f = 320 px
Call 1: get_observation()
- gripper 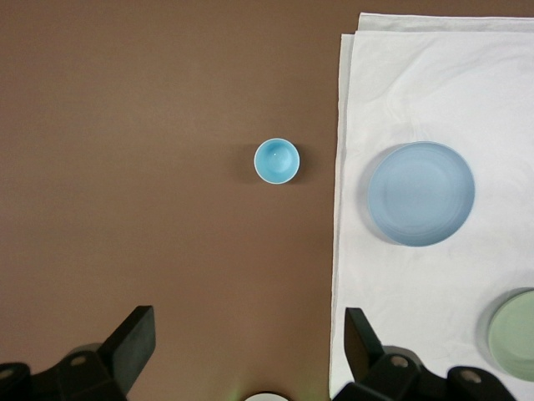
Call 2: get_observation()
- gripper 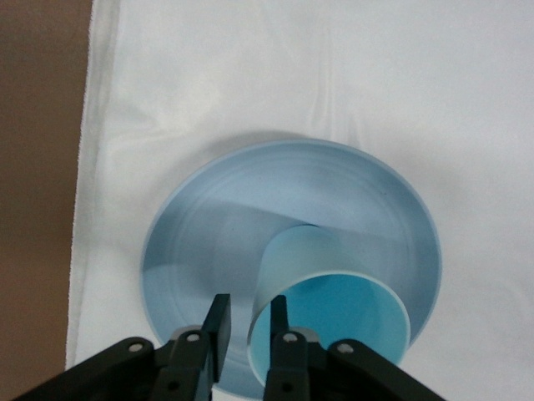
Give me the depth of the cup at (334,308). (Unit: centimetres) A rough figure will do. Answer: 21 cm
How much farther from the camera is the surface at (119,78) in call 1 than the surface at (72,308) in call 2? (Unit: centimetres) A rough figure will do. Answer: 38 cm
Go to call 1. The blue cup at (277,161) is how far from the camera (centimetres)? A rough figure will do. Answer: 61 cm
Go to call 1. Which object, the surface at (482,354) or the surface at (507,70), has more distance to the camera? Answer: the surface at (482,354)
